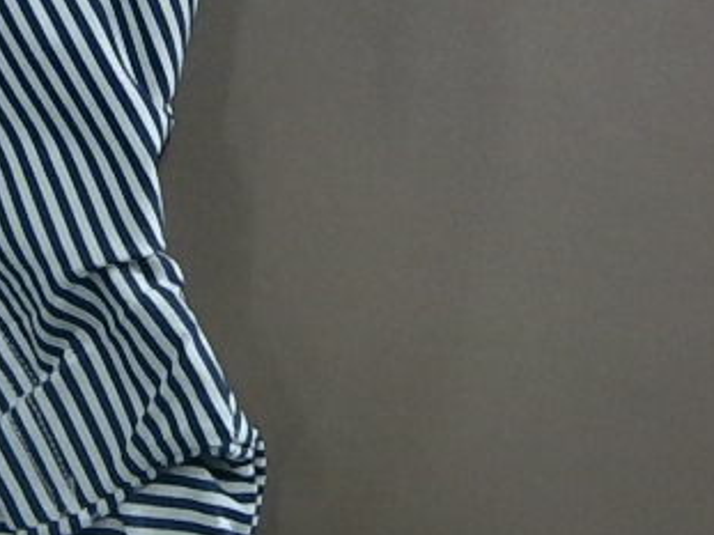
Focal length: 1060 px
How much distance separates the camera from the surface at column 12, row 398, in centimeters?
The estimated depth of the surface at column 12, row 398 from the camera is 32 centimeters.
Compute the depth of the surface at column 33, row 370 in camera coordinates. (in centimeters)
In this image, the depth of the surface at column 33, row 370 is roughly 32 centimeters.
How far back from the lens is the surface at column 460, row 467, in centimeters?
The surface at column 460, row 467 appears at a camera distance of 32 centimeters.
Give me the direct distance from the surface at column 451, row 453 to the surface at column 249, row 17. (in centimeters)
The Euclidean distance from the surface at column 451, row 453 to the surface at column 249, row 17 measures 15 centimeters.
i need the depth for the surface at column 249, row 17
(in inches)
The range from the camera to the surface at column 249, row 17 is 13 inches.
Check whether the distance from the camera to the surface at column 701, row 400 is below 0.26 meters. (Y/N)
N
